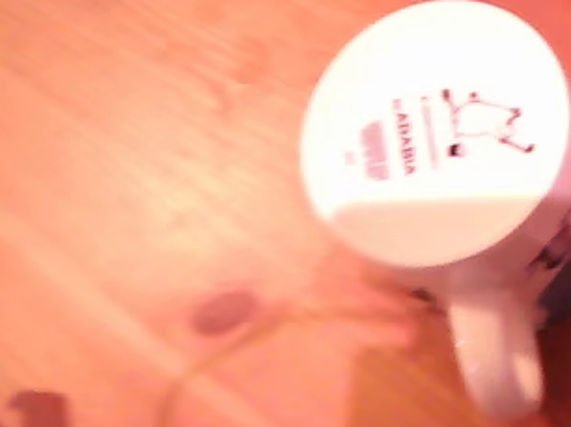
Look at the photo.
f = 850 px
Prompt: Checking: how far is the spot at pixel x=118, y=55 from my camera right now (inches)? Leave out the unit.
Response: 14.8

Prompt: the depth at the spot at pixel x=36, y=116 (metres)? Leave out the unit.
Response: 0.387

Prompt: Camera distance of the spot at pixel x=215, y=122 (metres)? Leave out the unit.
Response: 0.346

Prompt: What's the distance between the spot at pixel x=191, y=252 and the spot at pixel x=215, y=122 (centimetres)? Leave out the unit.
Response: 5.3

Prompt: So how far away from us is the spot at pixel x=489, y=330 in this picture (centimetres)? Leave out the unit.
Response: 21.8

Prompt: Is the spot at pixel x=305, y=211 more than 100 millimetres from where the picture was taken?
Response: yep

